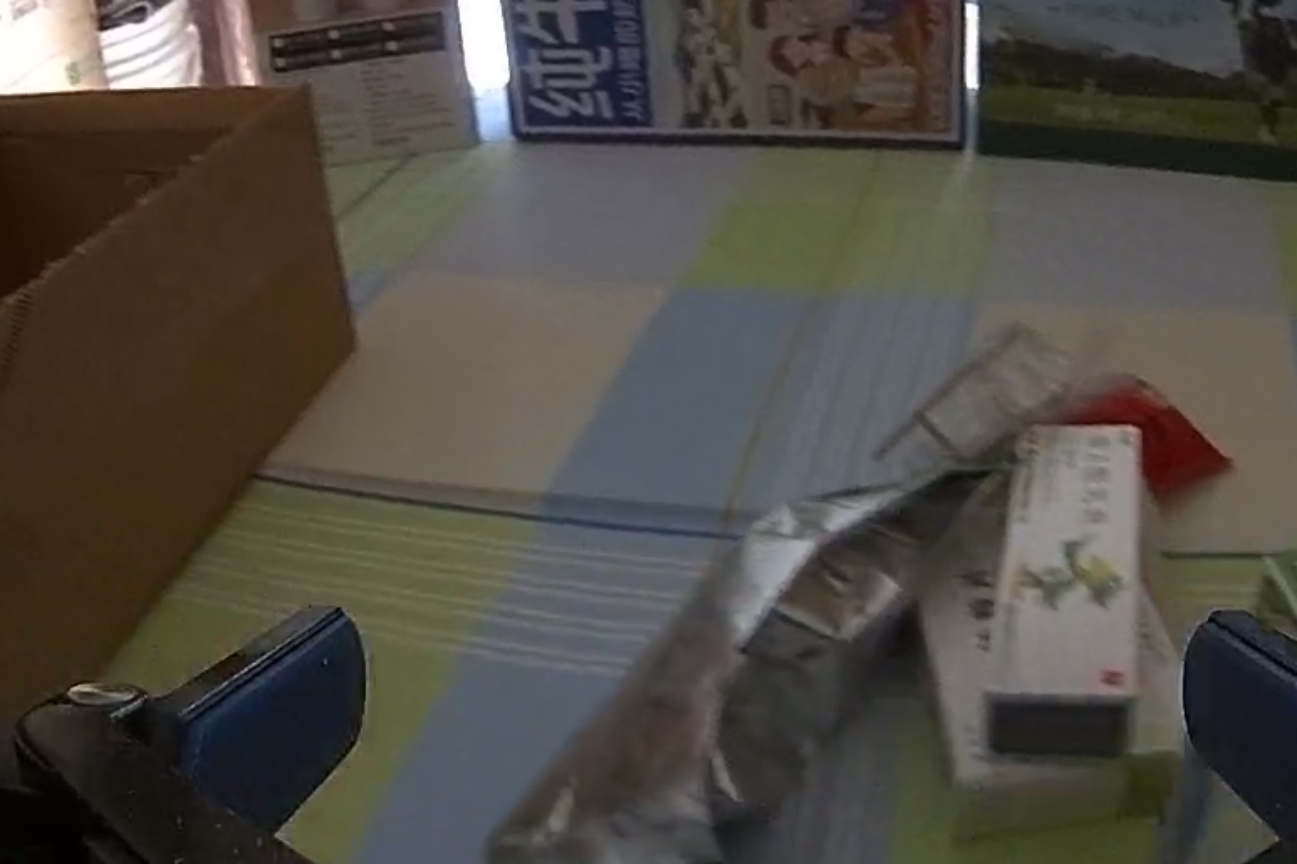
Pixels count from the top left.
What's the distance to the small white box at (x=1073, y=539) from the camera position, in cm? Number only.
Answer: 34.8
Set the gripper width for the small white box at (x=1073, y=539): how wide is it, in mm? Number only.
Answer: 40
